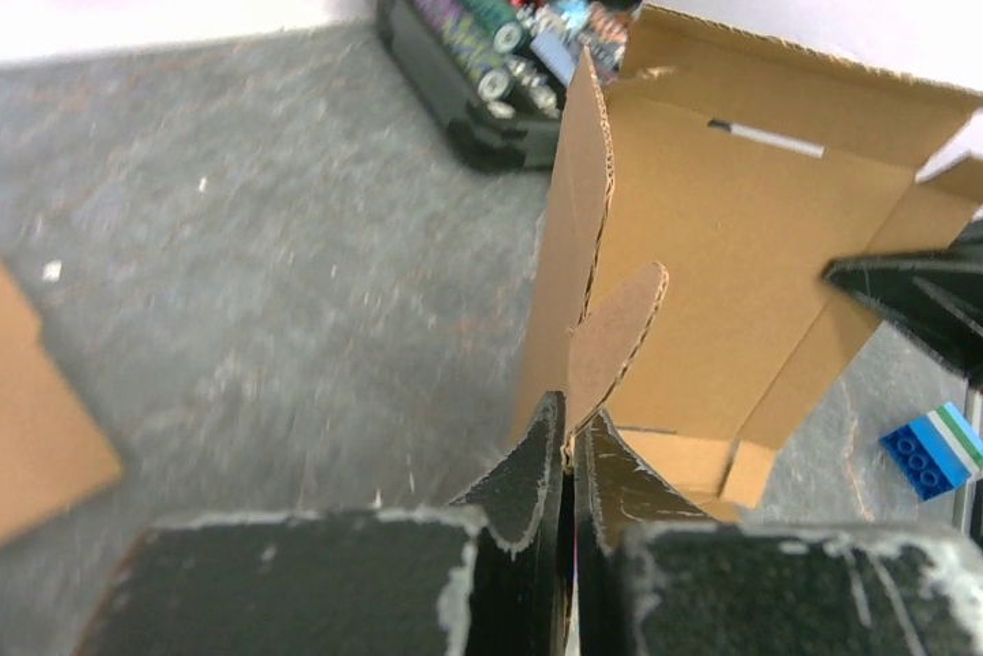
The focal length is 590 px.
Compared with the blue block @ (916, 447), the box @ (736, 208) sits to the left in the photo.
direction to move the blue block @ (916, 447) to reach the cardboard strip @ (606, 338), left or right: left
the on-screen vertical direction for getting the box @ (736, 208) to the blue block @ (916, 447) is down
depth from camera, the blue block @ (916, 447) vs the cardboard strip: farther
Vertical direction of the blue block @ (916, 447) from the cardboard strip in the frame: down
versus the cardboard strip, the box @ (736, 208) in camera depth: farther
